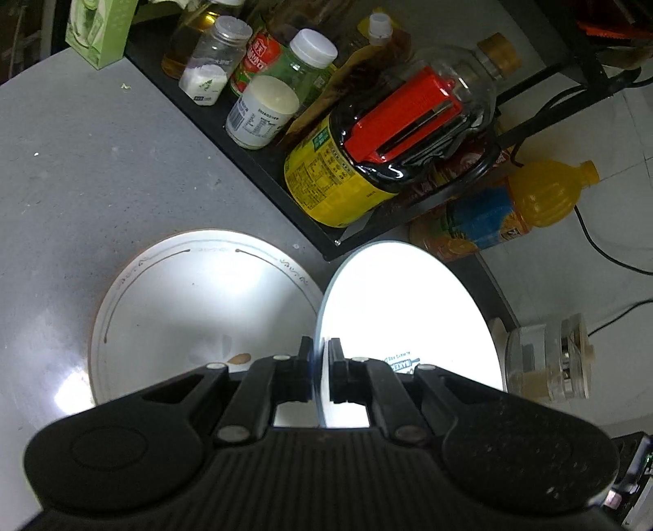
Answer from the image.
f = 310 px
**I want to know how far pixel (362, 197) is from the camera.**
260 mm.

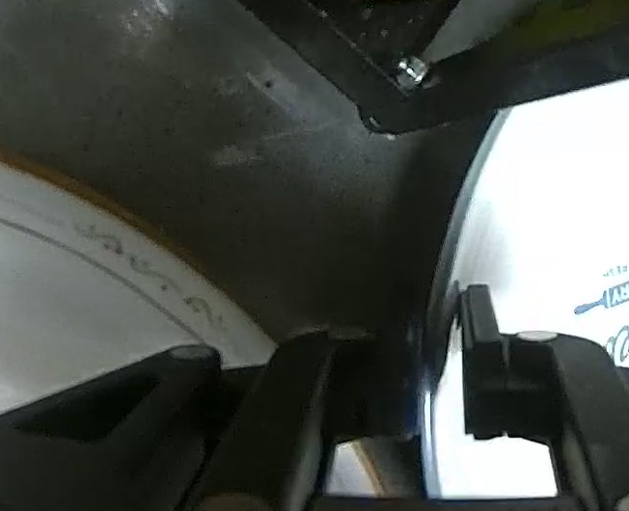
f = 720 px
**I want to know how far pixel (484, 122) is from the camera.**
184 mm.

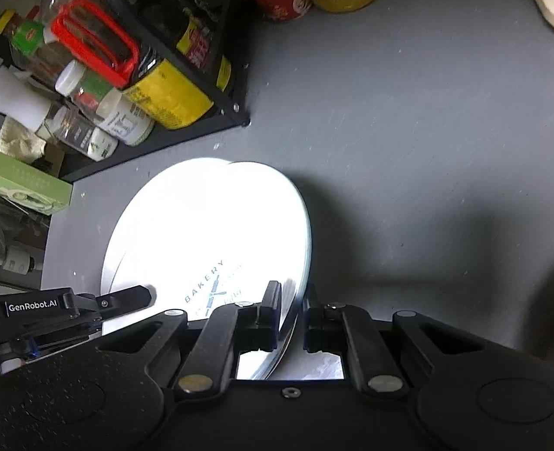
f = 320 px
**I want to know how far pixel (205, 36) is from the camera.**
267 mm.

